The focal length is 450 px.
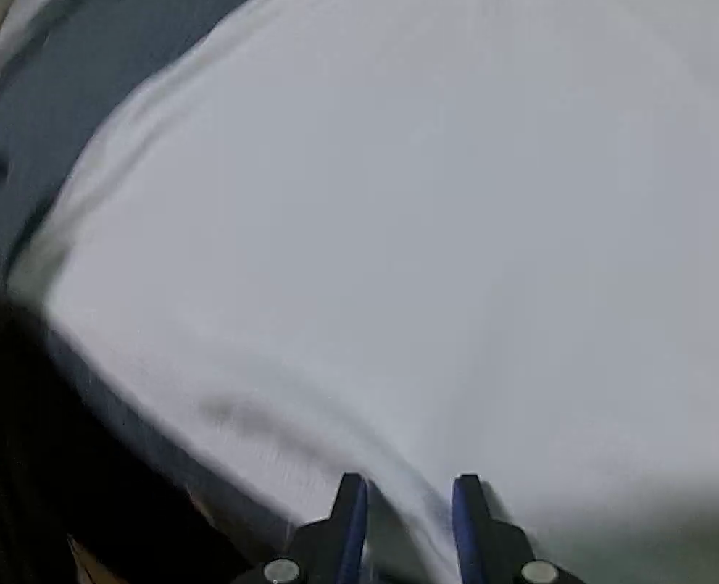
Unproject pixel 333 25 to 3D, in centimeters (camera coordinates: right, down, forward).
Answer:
(-2.2, -18.1, 26.3)

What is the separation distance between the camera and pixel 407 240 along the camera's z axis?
0.519ft

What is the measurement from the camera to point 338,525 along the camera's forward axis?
8.7cm

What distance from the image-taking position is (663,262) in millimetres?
121

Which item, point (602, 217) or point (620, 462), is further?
point (602, 217)

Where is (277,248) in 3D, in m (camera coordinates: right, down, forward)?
(-0.033, -0.018, 0.179)

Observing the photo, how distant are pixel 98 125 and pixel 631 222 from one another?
0.42 metres

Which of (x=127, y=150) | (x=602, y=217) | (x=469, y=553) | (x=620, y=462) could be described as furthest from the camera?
(x=127, y=150)

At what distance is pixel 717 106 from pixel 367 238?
0.563 ft

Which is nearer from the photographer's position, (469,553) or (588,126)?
(469,553)

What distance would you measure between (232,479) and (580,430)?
4.61 inches

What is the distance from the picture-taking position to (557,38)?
0.19 m

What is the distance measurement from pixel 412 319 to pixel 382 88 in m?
0.13

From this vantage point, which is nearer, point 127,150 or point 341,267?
point 341,267

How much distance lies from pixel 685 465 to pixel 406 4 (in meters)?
0.29

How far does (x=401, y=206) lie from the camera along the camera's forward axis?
166mm

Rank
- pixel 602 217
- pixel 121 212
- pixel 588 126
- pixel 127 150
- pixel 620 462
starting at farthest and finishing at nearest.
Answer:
pixel 127 150, pixel 121 212, pixel 588 126, pixel 602 217, pixel 620 462

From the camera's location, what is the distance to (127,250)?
223 mm

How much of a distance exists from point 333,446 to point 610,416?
84 millimetres

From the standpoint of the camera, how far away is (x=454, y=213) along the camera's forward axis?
0.514 ft

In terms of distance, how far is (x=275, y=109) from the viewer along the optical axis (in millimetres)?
231

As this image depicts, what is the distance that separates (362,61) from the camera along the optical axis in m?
0.23

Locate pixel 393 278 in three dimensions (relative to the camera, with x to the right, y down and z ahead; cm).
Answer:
(1.1, -0.5, 15.3)
